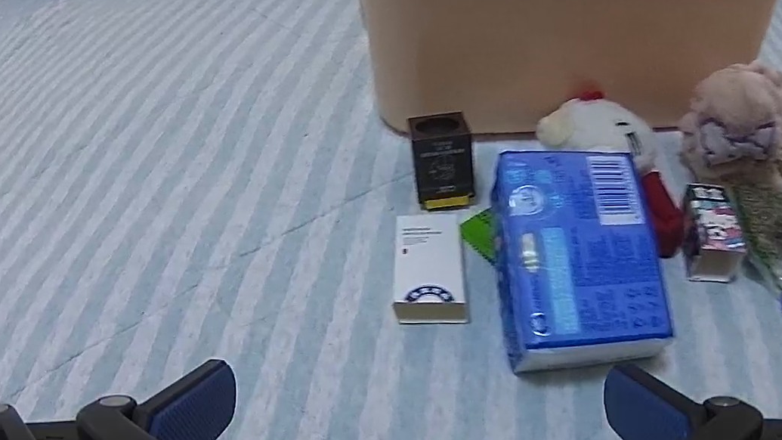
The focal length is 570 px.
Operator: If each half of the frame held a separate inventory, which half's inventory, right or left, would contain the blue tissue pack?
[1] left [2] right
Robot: [2]
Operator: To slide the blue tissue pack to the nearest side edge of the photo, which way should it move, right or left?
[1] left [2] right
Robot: [2]
